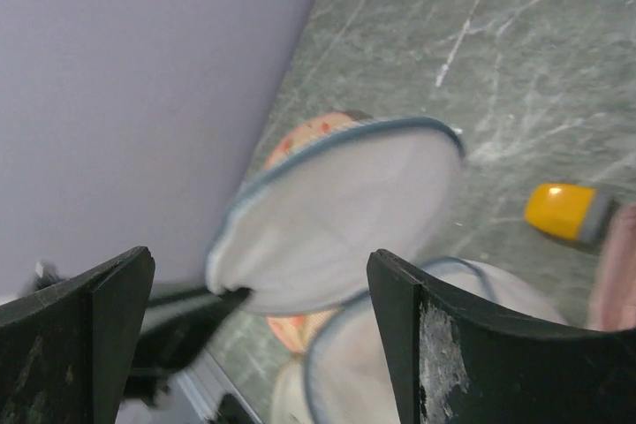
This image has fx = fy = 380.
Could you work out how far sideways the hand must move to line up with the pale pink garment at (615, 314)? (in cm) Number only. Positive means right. 18.5
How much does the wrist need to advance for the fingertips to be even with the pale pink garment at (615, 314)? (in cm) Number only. 0.6
